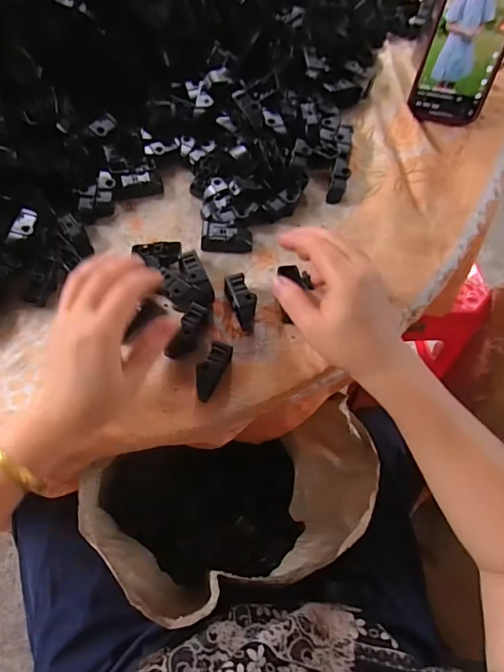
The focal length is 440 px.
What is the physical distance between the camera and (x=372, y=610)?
0.46 meters

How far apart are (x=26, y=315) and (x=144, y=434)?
15.6 cm

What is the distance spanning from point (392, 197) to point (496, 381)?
42.0cm

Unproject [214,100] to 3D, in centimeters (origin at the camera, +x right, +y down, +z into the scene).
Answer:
(-4.1, -23.1, 47.2)

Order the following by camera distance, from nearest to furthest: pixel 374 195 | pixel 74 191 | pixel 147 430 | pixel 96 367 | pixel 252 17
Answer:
1. pixel 96 367
2. pixel 147 430
3. pixel 74 191
4. pixel 374 195
5. pixel 252 17

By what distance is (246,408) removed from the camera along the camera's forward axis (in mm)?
359

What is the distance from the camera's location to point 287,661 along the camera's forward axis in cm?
31.9

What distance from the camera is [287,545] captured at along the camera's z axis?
54.5 cm

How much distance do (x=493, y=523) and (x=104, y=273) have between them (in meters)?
0.35

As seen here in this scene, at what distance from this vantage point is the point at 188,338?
1.194ft

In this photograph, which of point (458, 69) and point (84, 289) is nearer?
point (84, 289)

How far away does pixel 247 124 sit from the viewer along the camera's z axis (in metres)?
0.46

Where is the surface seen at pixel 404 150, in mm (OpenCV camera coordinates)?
(154, -187, 509)

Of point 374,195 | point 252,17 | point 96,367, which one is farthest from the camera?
point 252,17

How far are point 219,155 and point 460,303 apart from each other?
1.722ft

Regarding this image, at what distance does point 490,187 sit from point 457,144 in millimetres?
64

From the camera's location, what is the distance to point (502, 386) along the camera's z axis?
2.425ft

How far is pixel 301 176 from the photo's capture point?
461 mm

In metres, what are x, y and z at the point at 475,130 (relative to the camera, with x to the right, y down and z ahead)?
(0.232, -0.212, 0.534)

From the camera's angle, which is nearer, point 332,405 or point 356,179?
point 356,179

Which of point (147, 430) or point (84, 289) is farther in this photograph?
point (147, 430)

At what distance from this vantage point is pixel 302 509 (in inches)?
21.61

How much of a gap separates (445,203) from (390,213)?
6.0 centimetres
